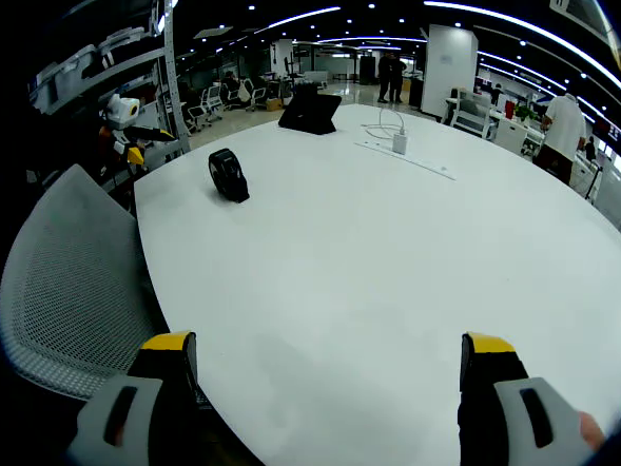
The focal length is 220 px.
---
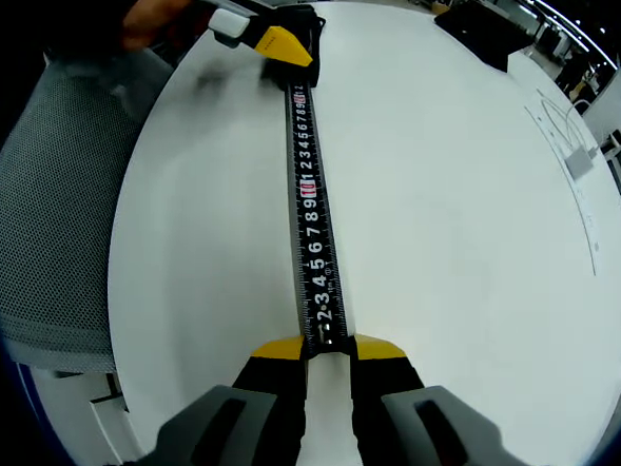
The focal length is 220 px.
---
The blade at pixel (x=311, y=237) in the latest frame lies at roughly thirteen centimetres from the camera.
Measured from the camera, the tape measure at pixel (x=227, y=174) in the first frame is thirty-six centimetres away.
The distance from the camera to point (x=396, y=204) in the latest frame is fifteen centimetres.
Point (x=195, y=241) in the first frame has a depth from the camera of thirty-two centimetres.
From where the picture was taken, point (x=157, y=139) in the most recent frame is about nineteen centimetres away.
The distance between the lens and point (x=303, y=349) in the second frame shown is nine centimetres.
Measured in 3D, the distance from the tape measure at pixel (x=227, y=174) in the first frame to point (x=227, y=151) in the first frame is five centimetres.
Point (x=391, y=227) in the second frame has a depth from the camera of fourteen centimetres.
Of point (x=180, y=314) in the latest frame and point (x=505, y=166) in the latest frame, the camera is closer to point (x=180, y=314) in the latest frame.
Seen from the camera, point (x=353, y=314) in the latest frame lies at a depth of thirteen centimetres.
